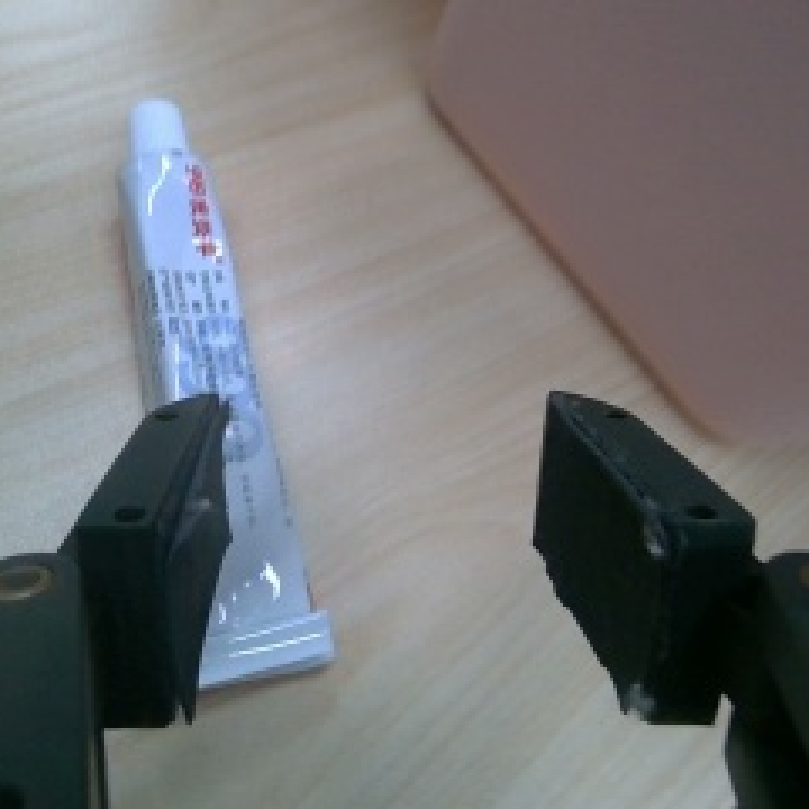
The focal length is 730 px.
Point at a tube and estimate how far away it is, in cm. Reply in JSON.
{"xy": [193, 305], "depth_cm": 15.1}
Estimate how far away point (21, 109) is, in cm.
18.1
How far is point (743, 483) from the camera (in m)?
0.194
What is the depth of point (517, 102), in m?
0.186
